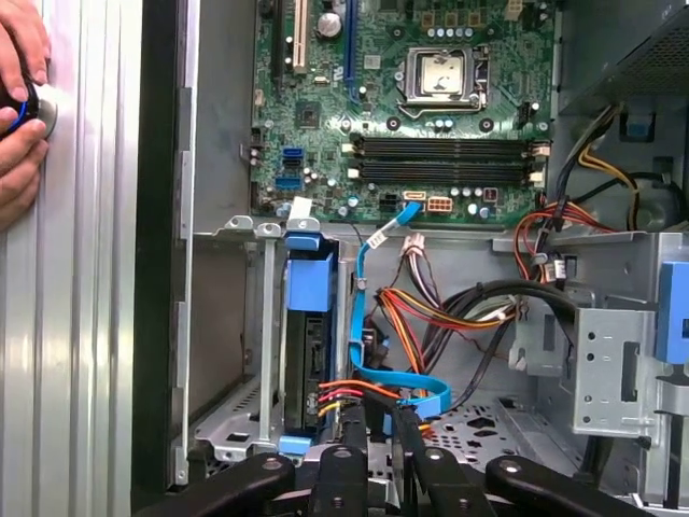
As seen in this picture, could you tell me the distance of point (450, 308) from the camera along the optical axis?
0.316 metres

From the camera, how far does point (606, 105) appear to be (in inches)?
12.81

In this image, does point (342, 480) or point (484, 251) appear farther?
point (484, 251)

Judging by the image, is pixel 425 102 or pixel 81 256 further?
pixel 81 256

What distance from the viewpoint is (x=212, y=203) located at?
0.304 meters

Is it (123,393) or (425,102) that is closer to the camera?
(425,102)

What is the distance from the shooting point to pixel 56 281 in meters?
0.409

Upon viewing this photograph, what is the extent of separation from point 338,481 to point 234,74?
12.50 inches

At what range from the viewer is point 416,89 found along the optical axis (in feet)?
1.141

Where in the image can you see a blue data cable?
[359,316]

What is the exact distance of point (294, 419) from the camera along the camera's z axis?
0.749 feet

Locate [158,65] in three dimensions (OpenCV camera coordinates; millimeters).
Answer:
(-93, -99, 211)

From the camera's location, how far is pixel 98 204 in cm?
40.4

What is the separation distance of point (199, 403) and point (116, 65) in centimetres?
32.8

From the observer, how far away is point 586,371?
20.4 cm

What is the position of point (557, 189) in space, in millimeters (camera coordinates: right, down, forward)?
(168, -59, 334)

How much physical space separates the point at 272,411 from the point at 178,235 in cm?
10.7

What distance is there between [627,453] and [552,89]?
0.902ft

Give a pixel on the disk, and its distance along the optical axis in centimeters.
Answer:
[313,349], 22.7 centimeters
